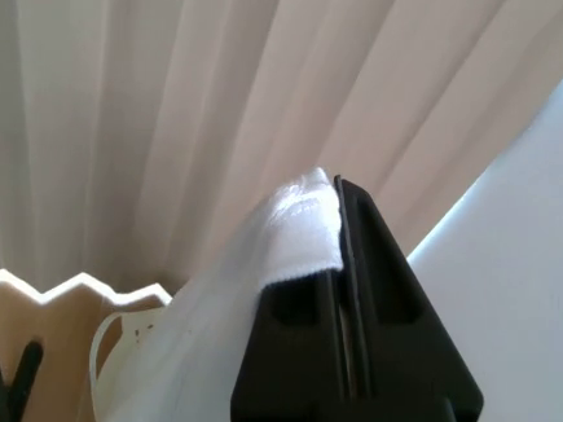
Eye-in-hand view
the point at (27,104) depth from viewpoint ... 79.0 cm.
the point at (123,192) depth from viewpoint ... 97.5 cm.
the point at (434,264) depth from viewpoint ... 112.1 cm.
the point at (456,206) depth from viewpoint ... 107.0 cm.
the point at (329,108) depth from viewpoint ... 84.0 cm.
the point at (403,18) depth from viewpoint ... 71.1 cm.
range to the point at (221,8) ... 68.9 cm.
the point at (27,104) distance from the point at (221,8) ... 41.1 cm.
